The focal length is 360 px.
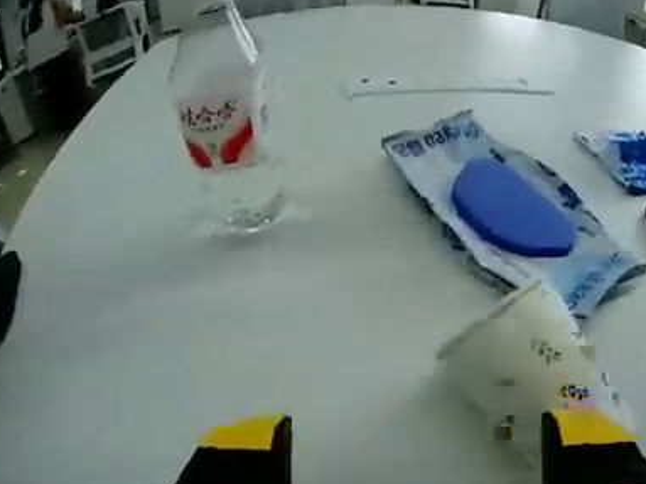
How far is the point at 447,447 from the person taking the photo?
0.477 feet

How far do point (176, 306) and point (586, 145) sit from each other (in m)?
0.413

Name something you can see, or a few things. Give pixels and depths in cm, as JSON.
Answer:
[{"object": "paper cup", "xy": [528, 361], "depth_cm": 11.6}, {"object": "blue wipes pack", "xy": [511, 208], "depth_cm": 23.2}]

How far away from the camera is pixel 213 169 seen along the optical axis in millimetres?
207

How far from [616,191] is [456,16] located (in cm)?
69.7

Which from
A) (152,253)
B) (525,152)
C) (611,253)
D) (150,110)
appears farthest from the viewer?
(150,110)

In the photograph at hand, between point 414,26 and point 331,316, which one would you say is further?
point 414,26

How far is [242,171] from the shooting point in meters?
0.211

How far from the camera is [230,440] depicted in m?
0.095

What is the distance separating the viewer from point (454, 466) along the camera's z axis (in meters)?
0.138

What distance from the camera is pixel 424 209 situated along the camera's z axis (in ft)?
0.831

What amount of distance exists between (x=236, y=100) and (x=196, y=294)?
0.124 m

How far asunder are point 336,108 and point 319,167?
0.364 feet

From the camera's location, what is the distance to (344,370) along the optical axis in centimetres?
18.2

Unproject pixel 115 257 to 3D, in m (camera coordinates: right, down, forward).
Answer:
(-0.177, 0.010, 0.262)

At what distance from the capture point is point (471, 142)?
0.290m

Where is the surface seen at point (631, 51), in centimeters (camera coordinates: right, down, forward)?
(92.7, -65.9, 69.8)

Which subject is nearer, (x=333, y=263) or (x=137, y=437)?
(x=137, y=437)
